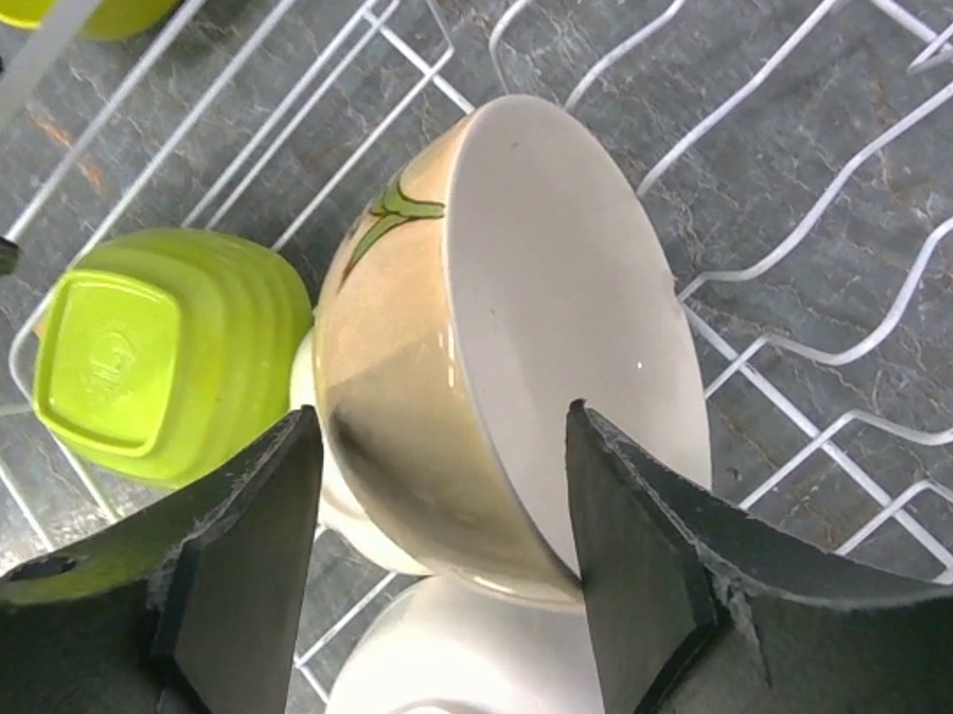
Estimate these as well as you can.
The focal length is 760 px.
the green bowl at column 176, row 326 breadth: 0.088 meters
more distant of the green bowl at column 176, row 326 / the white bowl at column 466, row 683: The green bowl
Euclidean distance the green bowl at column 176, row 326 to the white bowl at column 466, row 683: 0.142 meters
